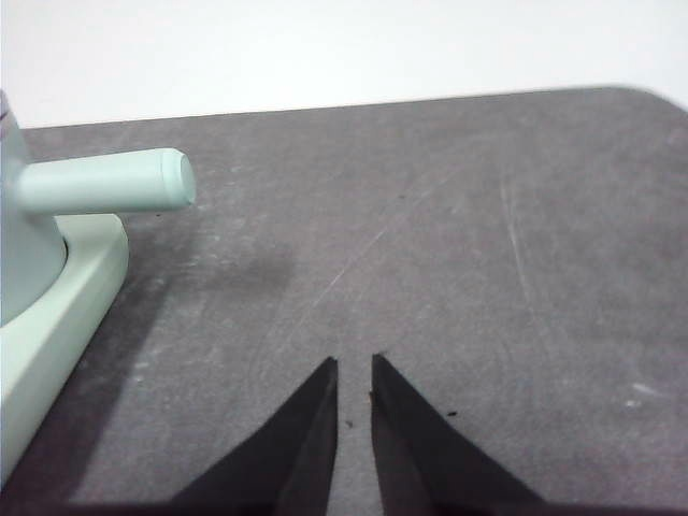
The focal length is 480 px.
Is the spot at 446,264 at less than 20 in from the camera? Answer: yes
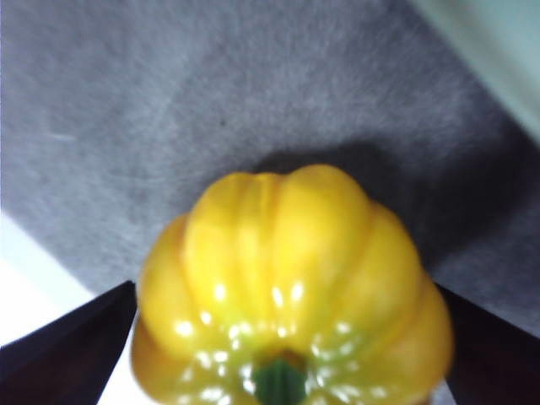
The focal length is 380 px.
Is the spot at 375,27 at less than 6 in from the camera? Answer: yes
